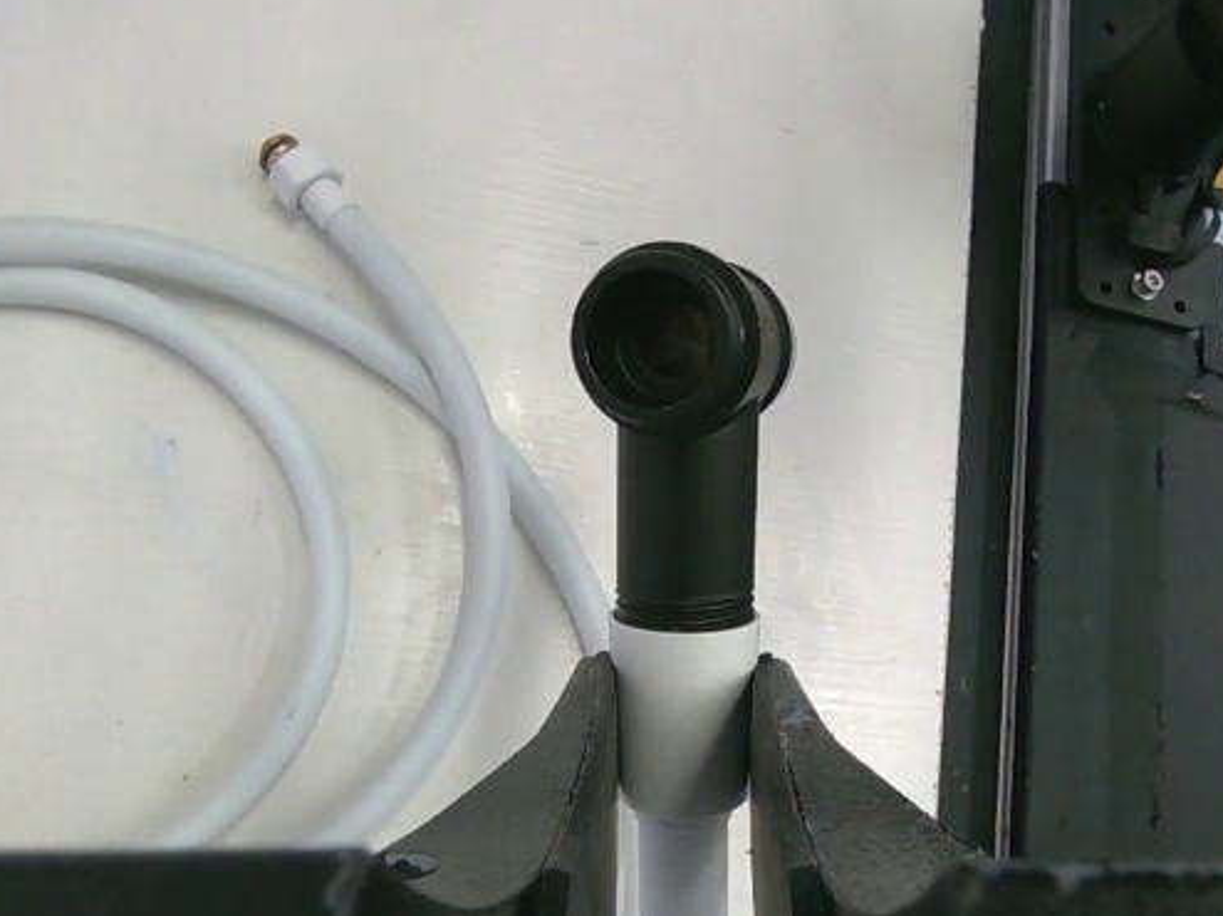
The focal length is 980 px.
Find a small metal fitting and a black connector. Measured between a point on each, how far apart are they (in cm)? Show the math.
Small metal fitting: pixel (1147, 283), depth ≈ 44.6 cm
Black connector: pixel (679, 332), depth ≈ 12.6 cm
Offset across the image ≈ 23.2 cm
Depth offset = 44.6 - 12.6 = 32.0 cm
Straight-line distance = √(offset across the image² + depth offset²) = √(23.2² + 32.0²) = 39.5 cm
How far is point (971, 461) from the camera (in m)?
0.420
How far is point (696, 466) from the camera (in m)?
0.133
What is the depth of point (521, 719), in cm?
34.8
